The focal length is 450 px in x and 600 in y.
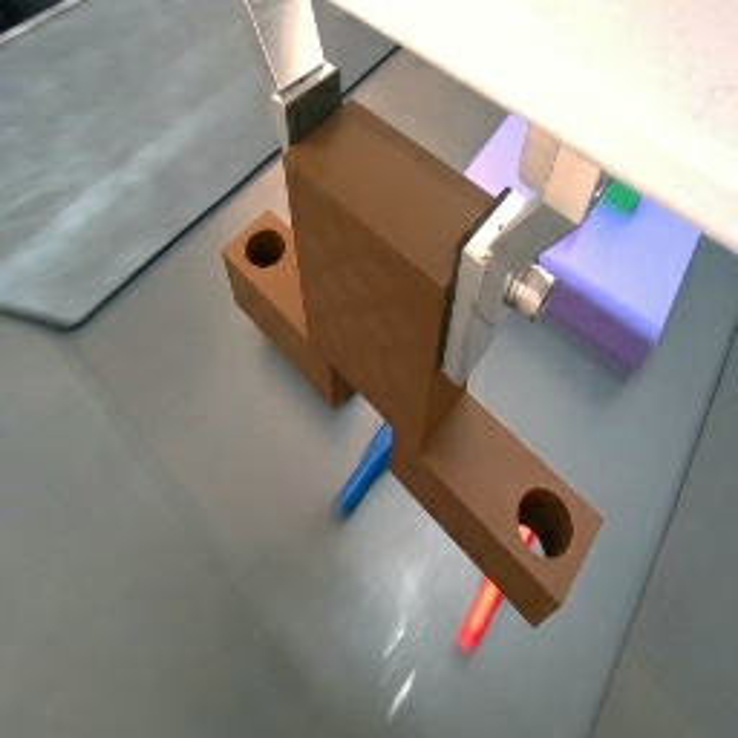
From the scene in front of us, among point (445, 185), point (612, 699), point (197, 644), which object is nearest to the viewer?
point (445, 185)

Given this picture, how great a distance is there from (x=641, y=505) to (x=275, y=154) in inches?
20.33

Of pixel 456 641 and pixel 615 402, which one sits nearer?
pixel 456 641

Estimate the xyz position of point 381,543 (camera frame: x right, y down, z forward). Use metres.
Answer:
(0.018, 0.112, 0.384)

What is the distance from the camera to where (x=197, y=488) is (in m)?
0.405

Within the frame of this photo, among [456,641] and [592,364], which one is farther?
[592,364]

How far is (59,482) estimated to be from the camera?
0.349 meters

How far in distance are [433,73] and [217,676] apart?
25.85 inches

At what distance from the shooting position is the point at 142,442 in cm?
42.5

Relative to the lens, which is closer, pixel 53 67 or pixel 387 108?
pixel 53 67

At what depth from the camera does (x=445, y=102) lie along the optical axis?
2.130 ft

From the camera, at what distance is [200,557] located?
1.178 ft

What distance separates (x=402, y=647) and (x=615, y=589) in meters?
0.180

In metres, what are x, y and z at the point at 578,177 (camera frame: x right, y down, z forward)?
(0.041, -0.027, 0.085)

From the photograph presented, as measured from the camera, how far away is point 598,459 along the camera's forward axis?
1.358ft

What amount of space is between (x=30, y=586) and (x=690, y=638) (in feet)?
1.508

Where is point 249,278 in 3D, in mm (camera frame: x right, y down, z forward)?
(-51, -31, 207)

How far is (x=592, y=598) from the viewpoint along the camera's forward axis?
36.3cm

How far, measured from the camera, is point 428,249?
115mm

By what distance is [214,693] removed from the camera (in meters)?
0.287

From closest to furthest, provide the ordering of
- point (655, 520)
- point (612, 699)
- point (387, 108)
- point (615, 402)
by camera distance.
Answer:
point (612, 699) → point (655, 520) → point (615, 402) → point (387, 108)

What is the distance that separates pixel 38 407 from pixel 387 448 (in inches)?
12.12

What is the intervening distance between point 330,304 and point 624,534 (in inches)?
13.88
